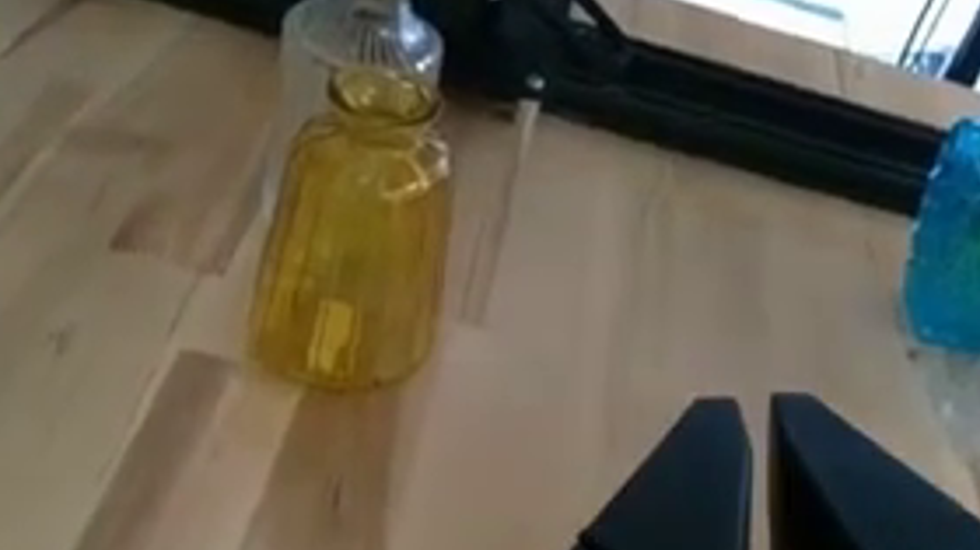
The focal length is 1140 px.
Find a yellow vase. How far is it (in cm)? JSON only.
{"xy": [351, 282], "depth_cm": 37.7}
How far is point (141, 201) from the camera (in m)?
0.447
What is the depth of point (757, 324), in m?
0.507
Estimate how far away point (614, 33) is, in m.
0.623
